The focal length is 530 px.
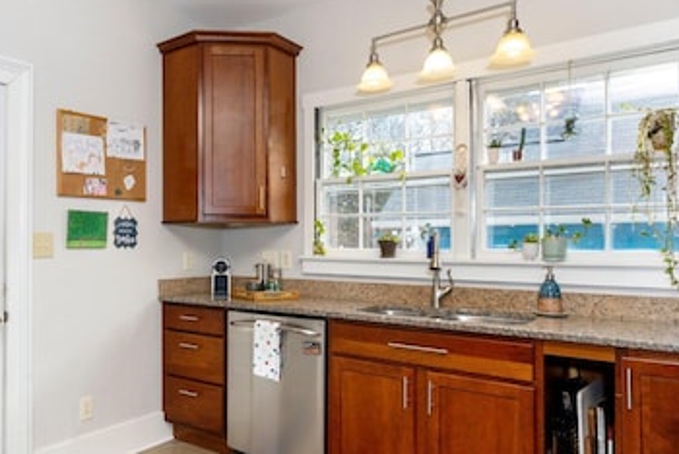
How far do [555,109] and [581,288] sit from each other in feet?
2.89

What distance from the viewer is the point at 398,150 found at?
3.20 meters

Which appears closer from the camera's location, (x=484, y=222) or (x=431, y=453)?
(x=431, y=453)

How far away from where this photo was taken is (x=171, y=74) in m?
3.23

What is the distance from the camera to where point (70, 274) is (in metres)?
2.67

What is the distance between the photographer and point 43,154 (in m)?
2.55

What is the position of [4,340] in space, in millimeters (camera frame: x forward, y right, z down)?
(2388, -1664, 564)

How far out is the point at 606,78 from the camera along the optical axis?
2686 mm

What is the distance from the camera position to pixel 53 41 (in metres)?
2.64

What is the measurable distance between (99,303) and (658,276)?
8.96 ft

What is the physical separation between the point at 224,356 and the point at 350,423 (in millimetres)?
839

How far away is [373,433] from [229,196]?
1.56 metres

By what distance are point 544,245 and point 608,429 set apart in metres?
0.85

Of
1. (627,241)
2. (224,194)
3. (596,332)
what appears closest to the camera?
(596,332)

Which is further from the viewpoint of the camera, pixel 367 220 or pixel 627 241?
pixel 367 220

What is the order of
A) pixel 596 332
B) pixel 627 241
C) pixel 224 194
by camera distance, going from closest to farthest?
pixel 596 332, pixel 627 241, pixel 224 194

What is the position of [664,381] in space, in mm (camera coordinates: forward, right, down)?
(1910, 1057, 519)

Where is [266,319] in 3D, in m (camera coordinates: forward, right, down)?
(2.74, -0.40, 0.49)

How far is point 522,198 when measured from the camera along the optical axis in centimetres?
285

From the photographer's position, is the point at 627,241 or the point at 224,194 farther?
the point at 224,194

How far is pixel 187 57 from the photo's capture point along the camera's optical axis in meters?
3.16

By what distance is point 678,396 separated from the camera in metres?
1.89

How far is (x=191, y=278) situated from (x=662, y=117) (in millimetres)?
2673
